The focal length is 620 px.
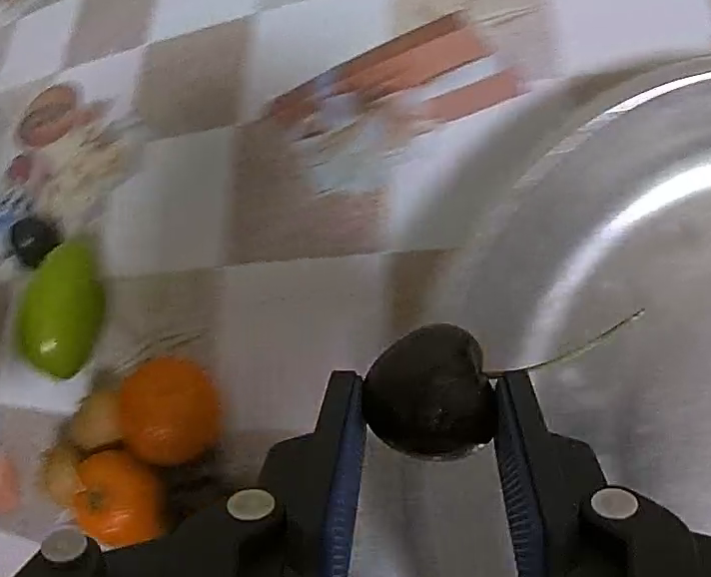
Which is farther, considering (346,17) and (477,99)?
(346,17)

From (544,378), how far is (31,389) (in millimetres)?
227

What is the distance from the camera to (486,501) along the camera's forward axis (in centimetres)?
17.3

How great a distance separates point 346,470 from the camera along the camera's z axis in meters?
0.09

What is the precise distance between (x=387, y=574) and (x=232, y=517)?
12.9 cm

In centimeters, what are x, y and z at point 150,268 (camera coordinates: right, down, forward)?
(-8.7, -0.7, 25.0)

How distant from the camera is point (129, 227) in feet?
0.85

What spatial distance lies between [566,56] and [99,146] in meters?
0.22

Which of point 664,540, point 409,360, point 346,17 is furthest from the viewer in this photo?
point 346,17

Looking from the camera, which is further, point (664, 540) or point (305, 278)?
point (305, 278)

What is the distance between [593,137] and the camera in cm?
16.8

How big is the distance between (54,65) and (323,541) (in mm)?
339

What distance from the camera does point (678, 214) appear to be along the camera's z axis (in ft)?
0.59

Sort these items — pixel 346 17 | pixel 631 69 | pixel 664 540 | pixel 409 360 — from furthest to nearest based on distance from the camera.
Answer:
pixel 346 17
pixel 631 69
pixel 409 360
pixel 664 540

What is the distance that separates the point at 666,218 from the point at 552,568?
148 mm

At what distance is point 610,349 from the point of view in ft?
0.59

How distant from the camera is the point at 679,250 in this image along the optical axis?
0.18 metres

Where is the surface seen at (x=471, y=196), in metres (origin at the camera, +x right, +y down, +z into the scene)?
(0.040, -0.032, 0.209)

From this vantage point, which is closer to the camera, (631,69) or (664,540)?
(664,540)

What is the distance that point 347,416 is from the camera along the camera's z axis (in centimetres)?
10.6

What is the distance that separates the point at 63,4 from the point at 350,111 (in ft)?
0.79

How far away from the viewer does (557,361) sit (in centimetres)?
18.3

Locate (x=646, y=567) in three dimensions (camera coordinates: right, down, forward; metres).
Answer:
(0.033, 0.034, 0.061)
